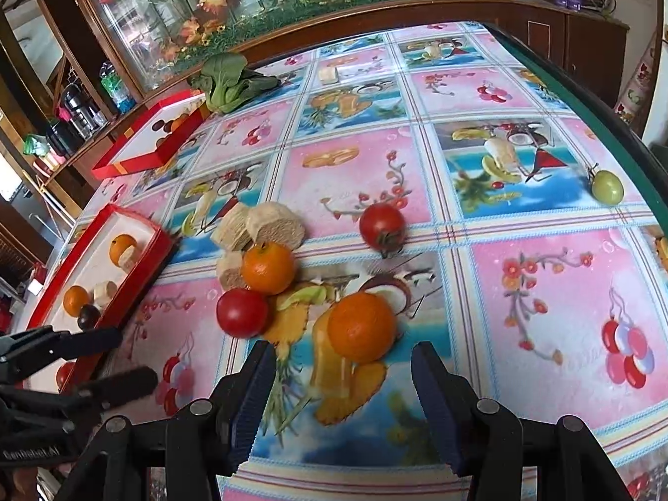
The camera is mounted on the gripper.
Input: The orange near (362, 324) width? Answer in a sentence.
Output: I'd estimate 3.3 cm.
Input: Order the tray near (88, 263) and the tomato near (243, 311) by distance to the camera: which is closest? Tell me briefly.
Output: Looks like the tomato.
